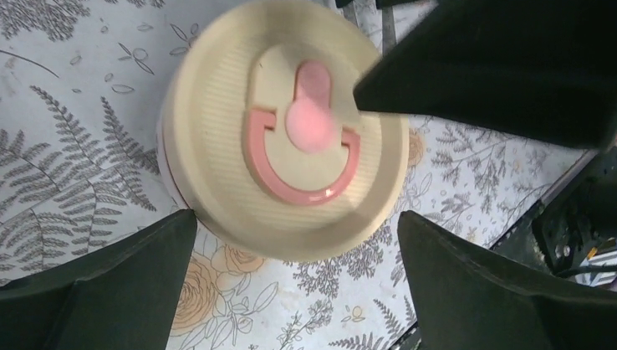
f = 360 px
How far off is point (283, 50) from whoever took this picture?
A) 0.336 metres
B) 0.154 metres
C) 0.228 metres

B) 0.154 metres

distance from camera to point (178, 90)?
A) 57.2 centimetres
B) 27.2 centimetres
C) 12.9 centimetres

C) 12.9 centimetres

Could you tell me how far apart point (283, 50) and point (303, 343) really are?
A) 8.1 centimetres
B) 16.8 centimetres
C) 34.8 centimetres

B) 16.8 centimetres

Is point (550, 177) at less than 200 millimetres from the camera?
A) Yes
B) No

B) No

